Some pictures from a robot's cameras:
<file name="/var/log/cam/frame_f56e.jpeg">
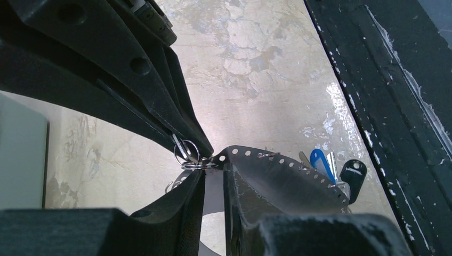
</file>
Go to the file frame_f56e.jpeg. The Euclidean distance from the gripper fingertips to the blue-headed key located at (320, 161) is 14.2 cm.
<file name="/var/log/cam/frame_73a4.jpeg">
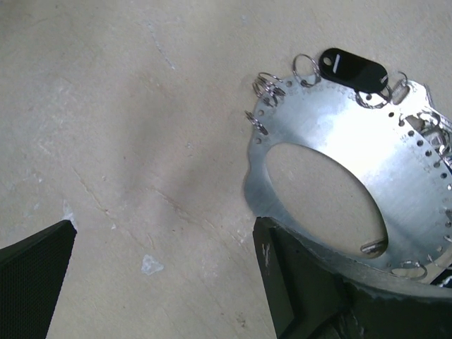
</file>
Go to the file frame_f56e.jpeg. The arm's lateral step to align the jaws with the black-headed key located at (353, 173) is 13.6 cm right.
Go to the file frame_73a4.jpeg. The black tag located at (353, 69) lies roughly 16.3 cm from the fingertips.
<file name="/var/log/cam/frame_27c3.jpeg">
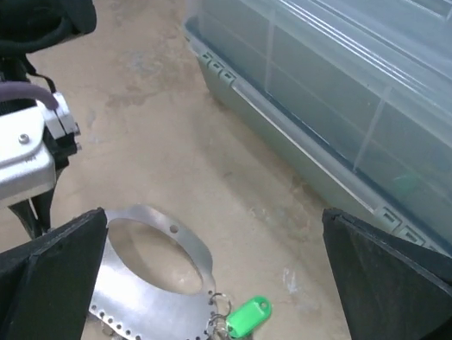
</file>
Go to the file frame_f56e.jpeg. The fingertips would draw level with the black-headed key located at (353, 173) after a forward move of 4.3 cm.
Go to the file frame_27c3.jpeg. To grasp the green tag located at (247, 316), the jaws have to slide right.
